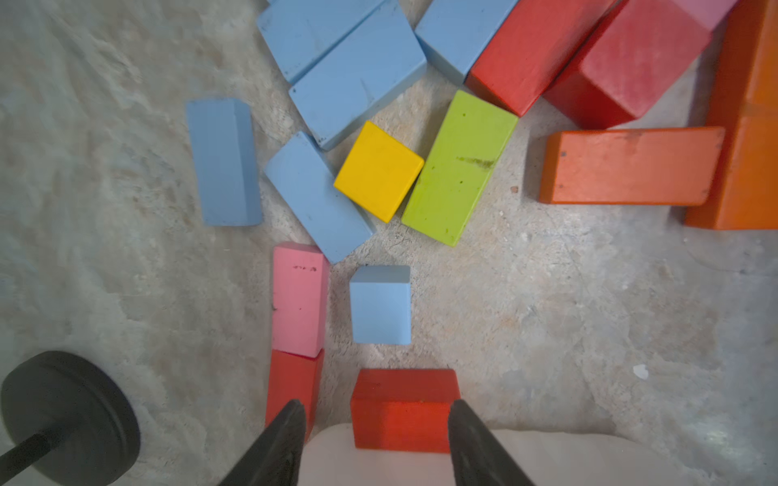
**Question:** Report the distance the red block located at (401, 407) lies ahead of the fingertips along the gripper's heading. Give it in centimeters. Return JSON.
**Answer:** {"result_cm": 3.0}

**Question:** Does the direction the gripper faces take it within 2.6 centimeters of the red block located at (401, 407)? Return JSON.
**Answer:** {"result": false}

